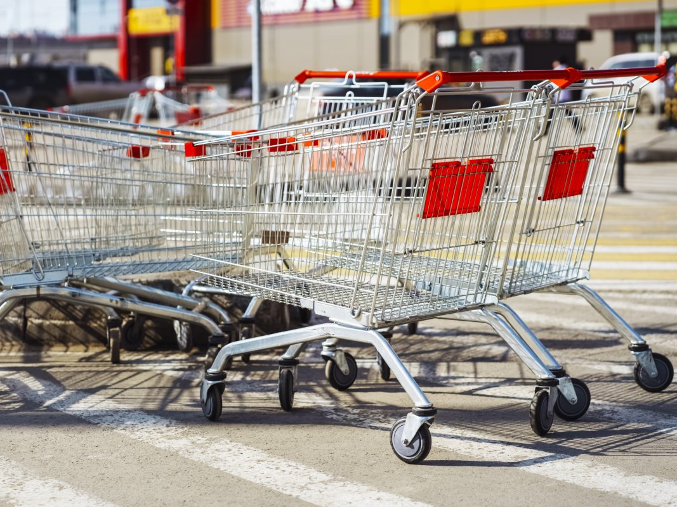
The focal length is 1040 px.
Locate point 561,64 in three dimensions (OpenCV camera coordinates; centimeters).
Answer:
(495, -421, 2327)

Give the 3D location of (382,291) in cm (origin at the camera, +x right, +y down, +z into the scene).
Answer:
(19, 17, 451)

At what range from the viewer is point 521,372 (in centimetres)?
572

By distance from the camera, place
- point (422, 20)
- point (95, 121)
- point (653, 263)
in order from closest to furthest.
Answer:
point (95, 121) < point (653, 263) < point (422, 20)

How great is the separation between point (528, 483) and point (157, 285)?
3220 millimetres

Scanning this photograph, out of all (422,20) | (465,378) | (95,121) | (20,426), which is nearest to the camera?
(20,426)

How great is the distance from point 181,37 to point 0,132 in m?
52.2

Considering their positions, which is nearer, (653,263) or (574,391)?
(574,391)

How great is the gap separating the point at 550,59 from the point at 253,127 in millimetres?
30979

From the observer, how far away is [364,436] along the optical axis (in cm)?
454

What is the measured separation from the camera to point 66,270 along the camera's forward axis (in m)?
5.58

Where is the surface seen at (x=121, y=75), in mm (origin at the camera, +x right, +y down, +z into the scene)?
(-12710, -10425, 61027)

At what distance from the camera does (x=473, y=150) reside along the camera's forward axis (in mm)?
4504

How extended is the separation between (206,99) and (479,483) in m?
19.9

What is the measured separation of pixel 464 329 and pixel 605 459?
2.67 m

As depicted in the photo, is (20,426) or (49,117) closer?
(20,426)

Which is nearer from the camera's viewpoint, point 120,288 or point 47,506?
point 47,506

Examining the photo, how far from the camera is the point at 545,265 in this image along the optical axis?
5.14 metres

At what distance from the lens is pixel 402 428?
421cm

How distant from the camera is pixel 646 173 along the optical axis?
1801 centimetres

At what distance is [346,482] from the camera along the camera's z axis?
3.95 metres

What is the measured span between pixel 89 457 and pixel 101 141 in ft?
6.62

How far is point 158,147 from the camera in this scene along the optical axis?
5.83 metres
